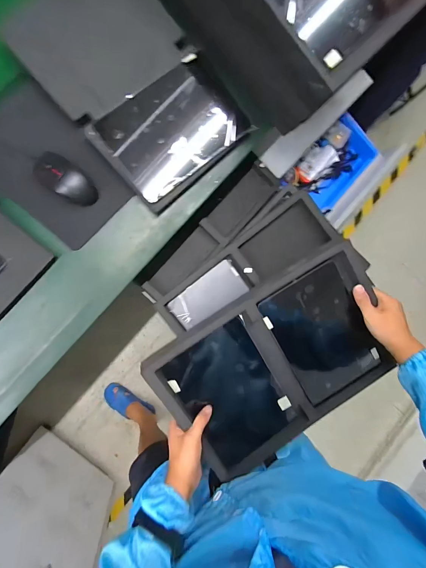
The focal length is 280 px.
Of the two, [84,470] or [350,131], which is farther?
[84,470]

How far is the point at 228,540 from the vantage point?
31.5 centimetres

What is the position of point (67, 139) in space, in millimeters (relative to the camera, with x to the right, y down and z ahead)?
(-267, -265, 510)

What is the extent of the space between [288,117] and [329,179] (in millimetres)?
425

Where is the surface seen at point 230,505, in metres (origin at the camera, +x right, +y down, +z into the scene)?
(0.024, 0.313, 0.398)

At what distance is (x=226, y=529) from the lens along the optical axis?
0.344 meters

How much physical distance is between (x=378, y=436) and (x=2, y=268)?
1668mm

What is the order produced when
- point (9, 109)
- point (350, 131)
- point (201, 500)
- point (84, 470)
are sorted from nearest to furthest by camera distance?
point (9, 109) → point (201, 500) → point (350, 131) → point (84, 470)

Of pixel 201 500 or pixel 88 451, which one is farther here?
pixel 88 451

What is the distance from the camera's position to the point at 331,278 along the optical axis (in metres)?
0.520

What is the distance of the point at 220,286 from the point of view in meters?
0.643

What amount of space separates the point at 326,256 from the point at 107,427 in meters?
1.149

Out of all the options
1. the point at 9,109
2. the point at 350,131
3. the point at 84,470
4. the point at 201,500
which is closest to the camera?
the point at 9,109

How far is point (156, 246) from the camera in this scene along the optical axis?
54.9cm

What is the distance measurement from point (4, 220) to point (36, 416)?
953mm

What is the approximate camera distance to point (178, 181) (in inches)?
20.80

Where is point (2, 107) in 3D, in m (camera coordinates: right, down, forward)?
(-0.365, -0.307, 0.482)

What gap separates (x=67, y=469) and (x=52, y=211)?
104.5cm

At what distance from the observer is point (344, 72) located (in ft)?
1.391

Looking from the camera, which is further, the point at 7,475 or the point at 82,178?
the point at 7,475

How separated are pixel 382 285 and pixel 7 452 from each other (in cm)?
196.2

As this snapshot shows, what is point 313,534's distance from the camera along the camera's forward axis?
28.7 centimetres

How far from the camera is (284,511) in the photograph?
331 mm
